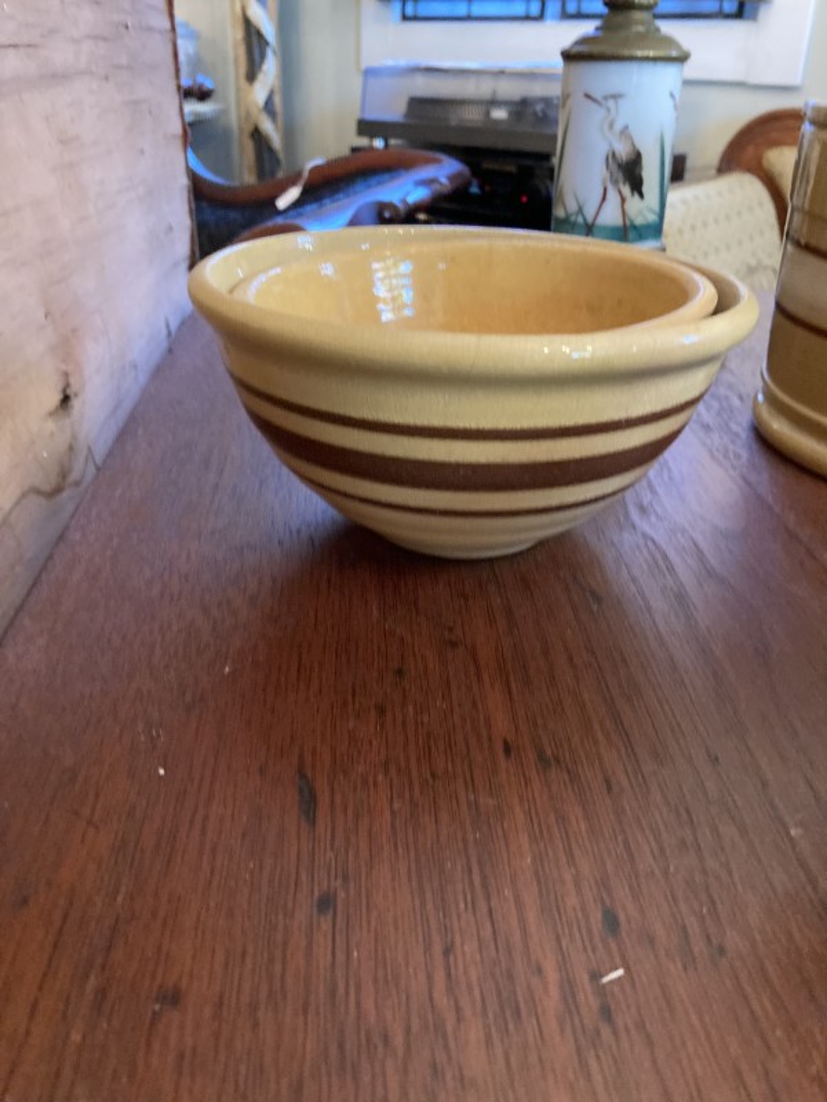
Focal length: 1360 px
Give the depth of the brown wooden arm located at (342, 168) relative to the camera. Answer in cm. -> Roughly 181.9 centimeters.
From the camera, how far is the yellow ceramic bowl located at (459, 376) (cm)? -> Close to 56.0 centimeters.
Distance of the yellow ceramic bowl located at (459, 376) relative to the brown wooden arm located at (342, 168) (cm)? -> About 133.8 centimeters.
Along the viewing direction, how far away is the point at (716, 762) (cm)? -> 56.3 centimeters.
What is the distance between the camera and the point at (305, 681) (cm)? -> Close to 59.5 centimeters.
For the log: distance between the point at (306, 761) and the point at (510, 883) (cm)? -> The distance is about 9.9 centimeters.
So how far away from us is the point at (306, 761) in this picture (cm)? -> It's about 55.6 centimeters away.
